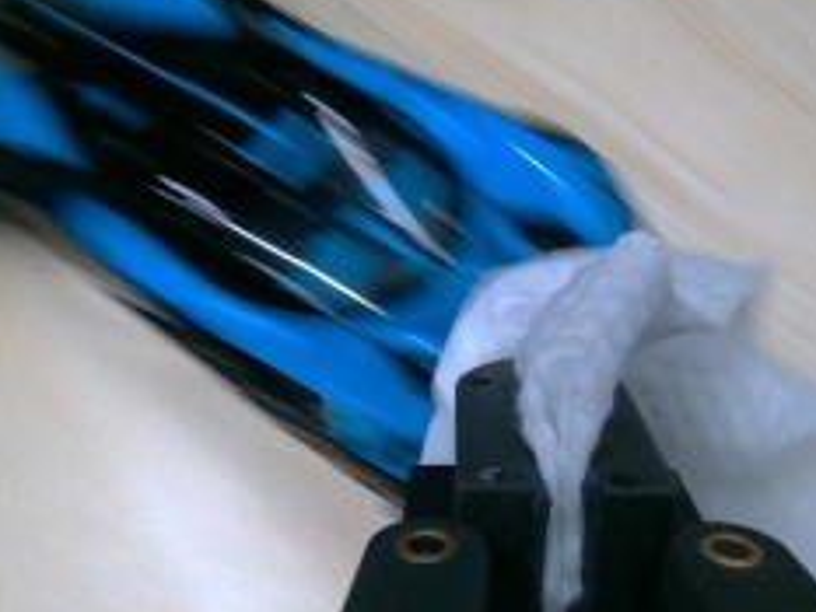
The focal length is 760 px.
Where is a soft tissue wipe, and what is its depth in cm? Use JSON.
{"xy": [800, 463], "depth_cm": 10.2}
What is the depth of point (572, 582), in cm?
7.9
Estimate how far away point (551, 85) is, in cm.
16.4
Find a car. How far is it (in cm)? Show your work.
Location: (302, 194)
Edges: (143, 309), (347, 46)
Span in the image = sqrt((347 - 143)**2 + (309 - 46)**2) = 333 px
Physical span ~ 6.1 cm
Distance = focal length * physical span / span in the image = 760 * 6.1 / 333 = 13.9 cm
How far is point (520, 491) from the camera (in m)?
0.074
